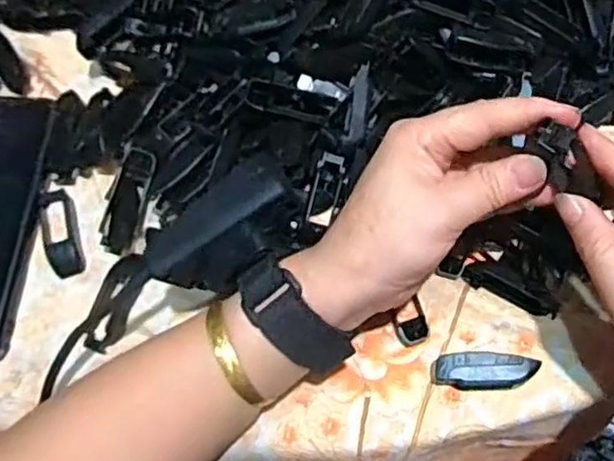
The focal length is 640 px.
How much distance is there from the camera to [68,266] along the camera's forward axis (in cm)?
40.6

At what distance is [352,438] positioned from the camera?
0.33 m

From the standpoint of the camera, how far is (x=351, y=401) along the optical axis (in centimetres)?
34.2

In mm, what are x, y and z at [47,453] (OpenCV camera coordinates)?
(-107, 97, 303)

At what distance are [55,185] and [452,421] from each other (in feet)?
0.90

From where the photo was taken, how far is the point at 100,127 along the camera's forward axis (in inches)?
16.38

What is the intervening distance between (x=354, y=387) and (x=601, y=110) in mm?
218

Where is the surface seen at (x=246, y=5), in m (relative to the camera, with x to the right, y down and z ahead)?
(-0.031, -0.132, 0.411)

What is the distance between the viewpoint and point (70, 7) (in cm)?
48.0

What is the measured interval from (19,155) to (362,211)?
24.8cm

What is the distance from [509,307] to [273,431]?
143 millimetres

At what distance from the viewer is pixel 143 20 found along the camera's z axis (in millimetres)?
432

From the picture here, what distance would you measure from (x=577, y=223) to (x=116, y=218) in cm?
26.1

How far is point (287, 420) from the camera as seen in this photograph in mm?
345

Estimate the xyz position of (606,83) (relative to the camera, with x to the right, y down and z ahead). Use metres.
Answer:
(0.186, -0.093, 0.377)

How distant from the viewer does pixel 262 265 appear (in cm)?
29.3

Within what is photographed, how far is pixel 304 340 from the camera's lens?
0.30 meters

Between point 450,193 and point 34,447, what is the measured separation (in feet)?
0.69
